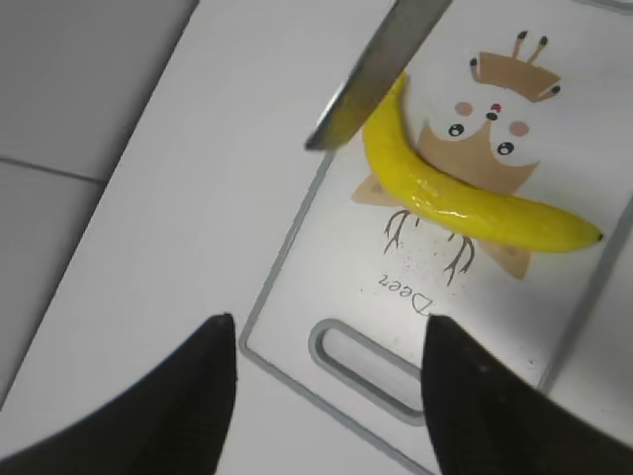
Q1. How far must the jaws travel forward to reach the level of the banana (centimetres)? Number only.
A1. 21

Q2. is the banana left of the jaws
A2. nope

